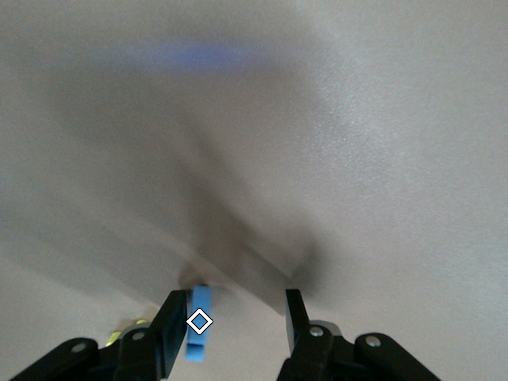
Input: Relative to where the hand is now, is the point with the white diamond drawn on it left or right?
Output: left
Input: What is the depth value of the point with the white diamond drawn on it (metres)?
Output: 0.144 m
